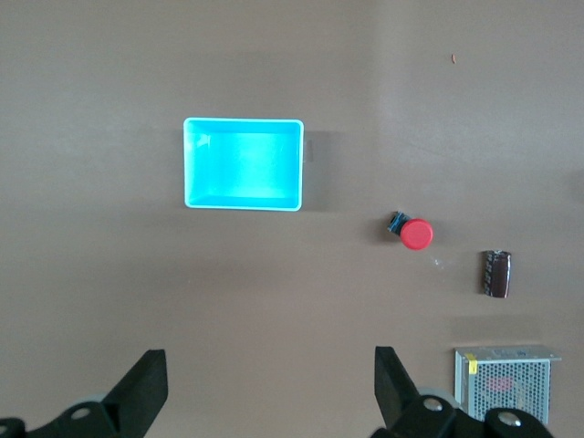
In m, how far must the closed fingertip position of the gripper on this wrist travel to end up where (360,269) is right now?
0.360

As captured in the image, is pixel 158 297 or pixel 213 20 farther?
pixel 158 297

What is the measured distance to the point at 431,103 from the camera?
0.470m

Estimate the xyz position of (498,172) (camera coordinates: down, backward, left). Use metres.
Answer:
(-0.070, -0.479, -0.278)

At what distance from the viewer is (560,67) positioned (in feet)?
1.494

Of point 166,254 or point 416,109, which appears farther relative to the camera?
point 166,254

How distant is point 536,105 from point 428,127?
5.60 inches

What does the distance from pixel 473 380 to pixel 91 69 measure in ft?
2.239

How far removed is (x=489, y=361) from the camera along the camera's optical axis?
1.581 feet

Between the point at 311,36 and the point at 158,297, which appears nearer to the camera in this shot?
the point at 311,36

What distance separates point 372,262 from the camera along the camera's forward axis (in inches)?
19.93

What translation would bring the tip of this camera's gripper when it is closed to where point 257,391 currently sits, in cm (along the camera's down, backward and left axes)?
(19.9, -38.0, 4.7)

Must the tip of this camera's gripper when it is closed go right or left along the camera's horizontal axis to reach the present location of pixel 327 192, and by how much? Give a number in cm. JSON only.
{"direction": "right", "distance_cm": 5.5}

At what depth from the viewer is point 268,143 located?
0.488m

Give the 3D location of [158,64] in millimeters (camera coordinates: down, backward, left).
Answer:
(-217, -479, 186)

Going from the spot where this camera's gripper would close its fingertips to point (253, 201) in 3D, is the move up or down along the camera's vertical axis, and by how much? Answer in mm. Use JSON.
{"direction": "up", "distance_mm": 92}

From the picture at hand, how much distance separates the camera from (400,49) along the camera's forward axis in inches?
18.18

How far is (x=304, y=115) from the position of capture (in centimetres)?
48.0

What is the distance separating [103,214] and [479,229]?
53.9 cm

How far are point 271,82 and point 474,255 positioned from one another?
0.372 metres

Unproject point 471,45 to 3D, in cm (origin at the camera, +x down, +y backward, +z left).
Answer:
(-23.2, -45.6, -23.0)

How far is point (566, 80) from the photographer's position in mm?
457

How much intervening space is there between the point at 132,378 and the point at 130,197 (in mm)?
435

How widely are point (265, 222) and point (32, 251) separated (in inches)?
14.09

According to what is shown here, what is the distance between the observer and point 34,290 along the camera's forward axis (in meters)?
0.537
